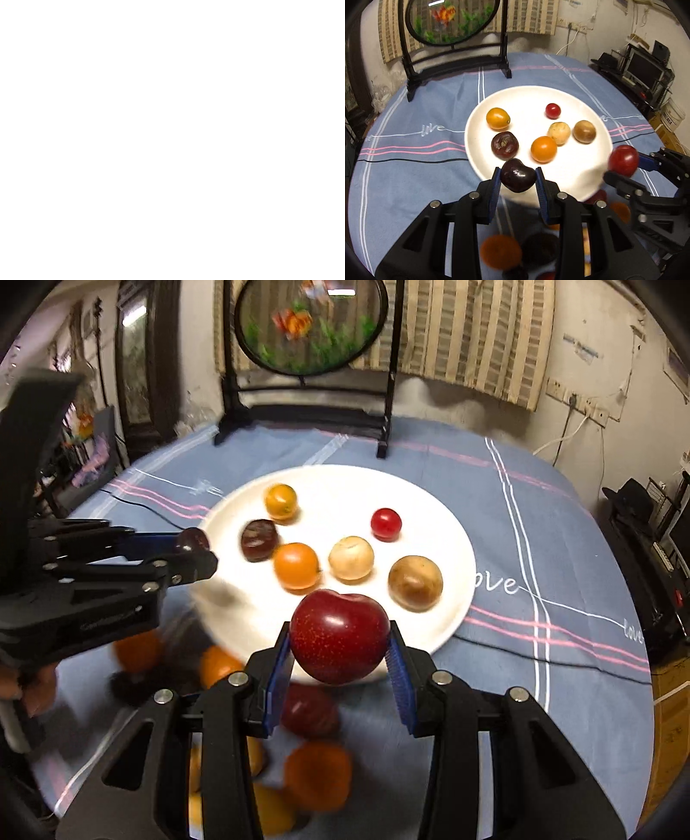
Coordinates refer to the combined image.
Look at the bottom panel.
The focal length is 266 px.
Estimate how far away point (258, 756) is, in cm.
12.0
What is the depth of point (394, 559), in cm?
24.8
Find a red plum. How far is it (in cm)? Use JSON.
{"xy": [339, 636], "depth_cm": 9.2}
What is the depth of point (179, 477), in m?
0.365
